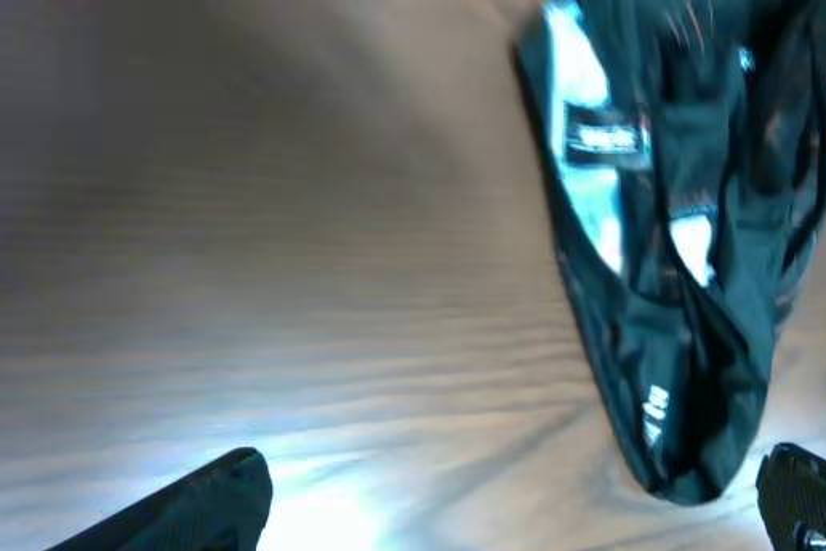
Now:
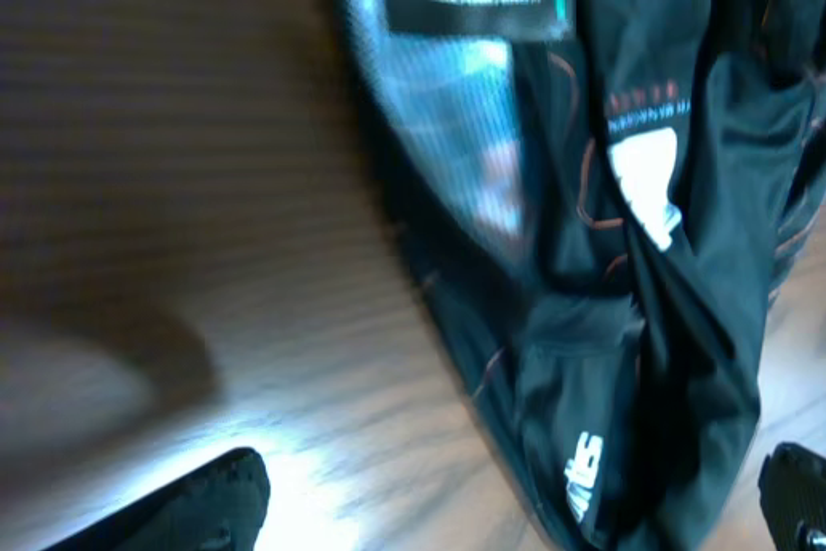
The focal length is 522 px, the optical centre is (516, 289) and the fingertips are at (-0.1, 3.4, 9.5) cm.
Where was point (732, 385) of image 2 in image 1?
[747, 371]
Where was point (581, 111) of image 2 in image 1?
[654, 205]
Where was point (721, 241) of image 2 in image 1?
[735, 286]
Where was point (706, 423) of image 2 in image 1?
[732, 393]
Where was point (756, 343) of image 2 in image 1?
[766, 353]
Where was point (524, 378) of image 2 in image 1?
[622, 347]
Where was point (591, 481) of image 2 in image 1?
[659, 420]
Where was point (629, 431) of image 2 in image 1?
[682, 405]
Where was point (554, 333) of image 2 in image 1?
[640, 322]
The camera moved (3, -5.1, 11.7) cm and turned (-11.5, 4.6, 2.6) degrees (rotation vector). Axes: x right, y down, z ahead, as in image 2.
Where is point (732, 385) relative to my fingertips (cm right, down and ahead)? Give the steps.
Same point in image 1: (747, 371)
Lens distortion: small
Without the rotation = (747, 371) rotated by (11.5, -4.6, -2.6) degrees = (698, 255)
Parallax in y = 255 - 385 = -130 px
Pixels from centre = 255 - 289 = -34 px
Depth = (focal length * move down - pixels from centre * move ahead) / parallax = (522 * (-5.1) - (-34) * 11.7) / (-130) = (-2662.2 - (-397.8)) / (-130) = -2264.4 / (-130) = 17.4 cm
Right of the camera = (x - centre x) * depth / focal length = (732 - 516) * 17.4 / 522 = 7.2 cm
Down from the camera = (y - centre y) * depth / focal length = (385 - 289) * 17.4 / 522 = 3.2 cm
From the fingertips = (right, down, depth) - fingertips = (7.2, 3.2, 17.4) - (-0.1, 3.4, 9.5) = (7.3, -0.2, 7.9) cm
Between the fingers? no
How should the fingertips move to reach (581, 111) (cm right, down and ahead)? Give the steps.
Same point in image 1: (654, 205)
Lens distortion: small
Without the rotation = (654, 205) rotated by (11.5, -4.6, -2.6) degrees = (610, 89)
Parallax in x = 610 - 581 = 29 px
Pixels from centre = 610 - 516 = 94 px
Depth = (focal length * move right - pixels from centre * move ahead) / parallax = (522 * 3 - 94 * 11.7) / 29 = (1566 - 1099.8) / 29 = 466.2 / 29 = 16.1 cm
Right of the camera = (x - centre x) * depth / focal length = (581 - 516) * 16.1 / 522 = 2.0 cm
Down from the camera = (y - centre y) * depth / focal length = (111 - 289) * 16.1 / 522 = -5.5 cm
From the fingertips = (right, down, depth) - fingertips = (2.0, -5.5, 16.1) - (-0.1, 3.4, 9.5) = (2.1, -8.9, 6.6) cm
Between the fingers? no
